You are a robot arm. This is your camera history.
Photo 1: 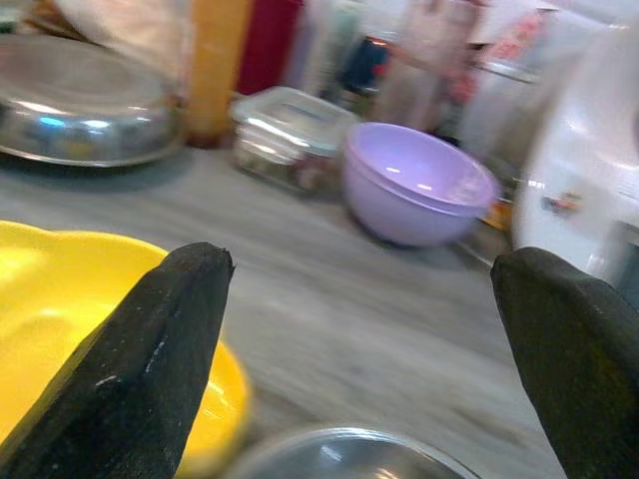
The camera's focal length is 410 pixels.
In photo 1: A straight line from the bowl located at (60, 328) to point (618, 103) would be 46.3 centimetres long.
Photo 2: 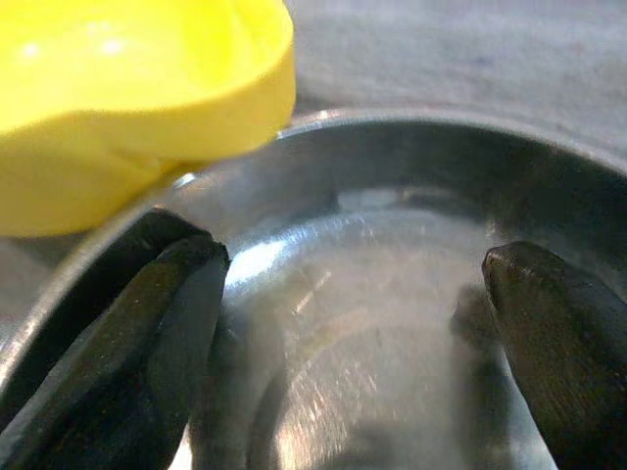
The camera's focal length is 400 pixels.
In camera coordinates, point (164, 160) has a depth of 8.9 centimetres.
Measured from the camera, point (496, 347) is 10.0 centimetres away.
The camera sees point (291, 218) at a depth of 11.6 centimetres.
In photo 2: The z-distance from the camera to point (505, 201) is 11.2 centimetres.
